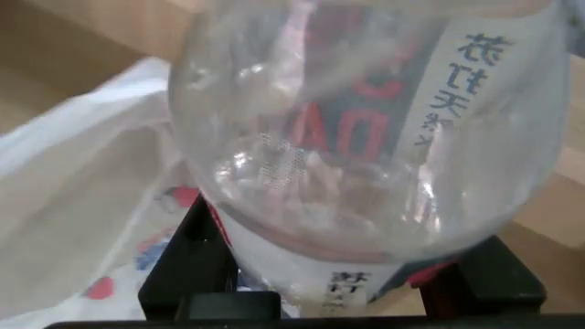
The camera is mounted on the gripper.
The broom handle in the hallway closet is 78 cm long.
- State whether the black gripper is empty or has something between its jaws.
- The gripper has a clear container between its jaws.
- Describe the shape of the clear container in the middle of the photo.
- It is rounded, like a cylinder.
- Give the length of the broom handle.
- The broom handle is 78 cm long.
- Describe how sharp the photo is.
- Blurry and soft overall
- Is it the surface at x=13, y=78 or the surface at x=26, y=251 that's closer to the camera? Tell me briefly.
- It looks like the surface at x=26, y=251 is nearer.
